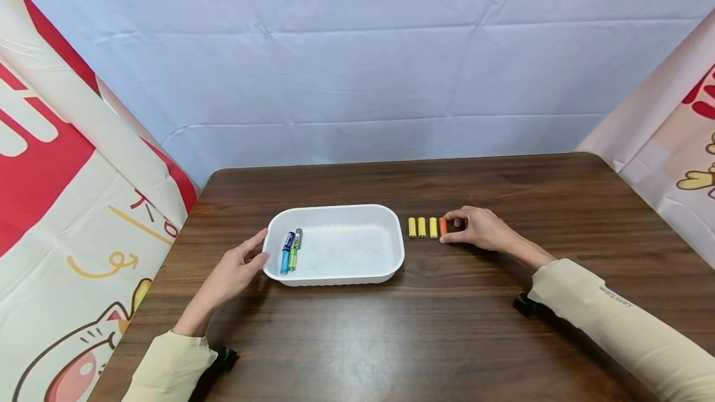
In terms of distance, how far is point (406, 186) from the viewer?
643mm

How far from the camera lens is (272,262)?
51.9 cm

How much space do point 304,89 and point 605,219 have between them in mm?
674

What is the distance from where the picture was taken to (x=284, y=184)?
2.276ft

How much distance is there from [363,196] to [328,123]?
0.20m

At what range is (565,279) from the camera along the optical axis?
0.37m

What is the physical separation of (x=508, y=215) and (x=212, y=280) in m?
0.57

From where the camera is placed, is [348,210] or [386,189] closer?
[348,210]

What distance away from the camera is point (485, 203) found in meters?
0.59

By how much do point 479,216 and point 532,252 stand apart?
0.10 meters

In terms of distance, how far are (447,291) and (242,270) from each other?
0.34 meters

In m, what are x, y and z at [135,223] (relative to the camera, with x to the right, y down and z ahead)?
(-0.413, 0.048, 0.511)

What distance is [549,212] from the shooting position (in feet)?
1.84

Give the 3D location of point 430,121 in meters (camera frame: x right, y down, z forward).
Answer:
(0.182, -0.199, 0.608)

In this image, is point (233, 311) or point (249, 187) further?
point (249, 187)

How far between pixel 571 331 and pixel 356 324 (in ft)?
1.08

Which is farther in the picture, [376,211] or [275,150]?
[275,150]

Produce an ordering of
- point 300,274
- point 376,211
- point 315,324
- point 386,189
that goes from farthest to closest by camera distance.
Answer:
point 386,189 > point 376,211 > point 300,274 > point 315,324

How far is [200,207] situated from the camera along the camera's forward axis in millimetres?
667

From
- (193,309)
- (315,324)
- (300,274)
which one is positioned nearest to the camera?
(193,309)

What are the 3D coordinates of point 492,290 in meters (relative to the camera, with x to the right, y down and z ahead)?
(0.242, 0.172, 0.458)

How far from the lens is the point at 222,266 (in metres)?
0.41

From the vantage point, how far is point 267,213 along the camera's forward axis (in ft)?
2.07
